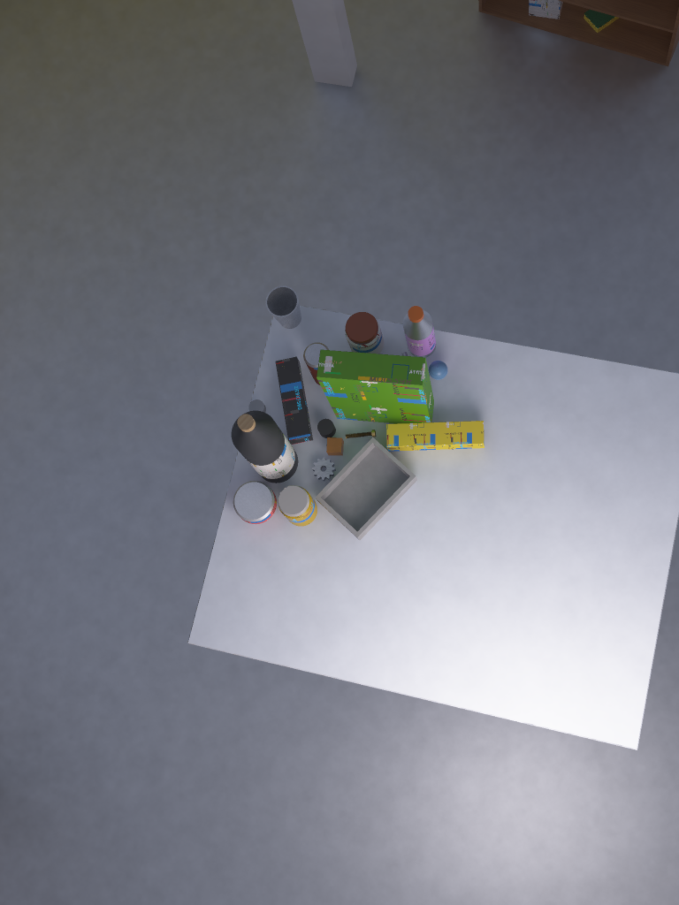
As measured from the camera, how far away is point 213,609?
7.785ft

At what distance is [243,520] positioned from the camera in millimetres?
2393

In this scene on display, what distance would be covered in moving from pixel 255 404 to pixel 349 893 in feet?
4.68

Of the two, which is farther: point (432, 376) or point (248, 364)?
point (248, 364)

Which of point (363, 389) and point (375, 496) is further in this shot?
point (375, 496)

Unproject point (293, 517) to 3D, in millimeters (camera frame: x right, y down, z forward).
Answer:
(-89, 127, 2304)

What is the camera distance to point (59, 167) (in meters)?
3.74

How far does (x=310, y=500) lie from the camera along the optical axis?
7.576 feet

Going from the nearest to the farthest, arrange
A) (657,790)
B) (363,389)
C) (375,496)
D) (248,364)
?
(363,389) < (375,496) < (657,790) < (248,364)

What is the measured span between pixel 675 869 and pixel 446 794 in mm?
603

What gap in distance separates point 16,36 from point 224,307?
3.989 ft

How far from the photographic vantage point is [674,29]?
336.6cm

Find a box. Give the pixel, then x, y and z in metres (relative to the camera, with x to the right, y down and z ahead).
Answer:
(435, 436), at (0.191, -0.033, 2.361)

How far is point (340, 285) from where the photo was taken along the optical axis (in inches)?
138.27

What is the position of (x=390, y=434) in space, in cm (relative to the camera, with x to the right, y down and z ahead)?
(10.2, -3.6, 237.4)

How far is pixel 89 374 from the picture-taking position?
355.0cm

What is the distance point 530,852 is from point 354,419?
135.4 cm

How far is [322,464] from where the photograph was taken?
7.879 feet

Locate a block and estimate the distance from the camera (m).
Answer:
[335, 446], 2.390 m
